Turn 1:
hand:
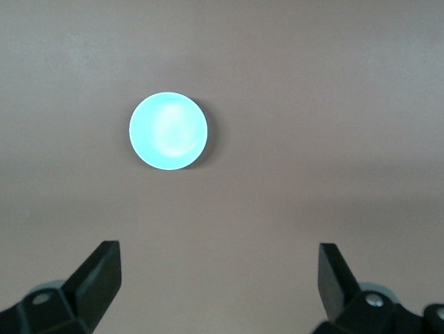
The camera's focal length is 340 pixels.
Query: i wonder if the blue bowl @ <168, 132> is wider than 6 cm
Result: yep
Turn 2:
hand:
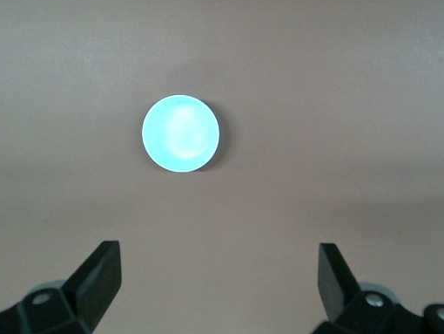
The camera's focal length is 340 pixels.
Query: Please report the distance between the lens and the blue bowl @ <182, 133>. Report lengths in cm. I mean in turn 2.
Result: Roughly 55.3 cm from the viewpoint.
